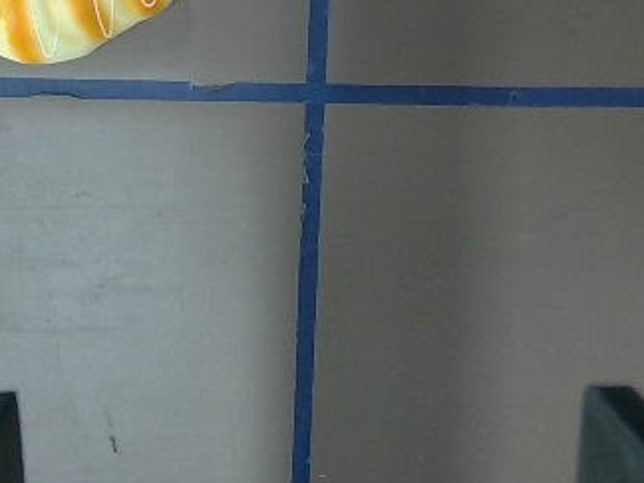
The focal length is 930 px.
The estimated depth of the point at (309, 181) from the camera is 19 in.
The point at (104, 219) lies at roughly 19 in from the camera.
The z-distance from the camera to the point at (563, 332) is 20 in.
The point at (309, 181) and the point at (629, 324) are 7 in apart.
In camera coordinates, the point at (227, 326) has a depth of 20 in.
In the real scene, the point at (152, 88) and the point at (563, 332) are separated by 10 in, point to point.
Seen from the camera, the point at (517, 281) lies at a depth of 20 in.
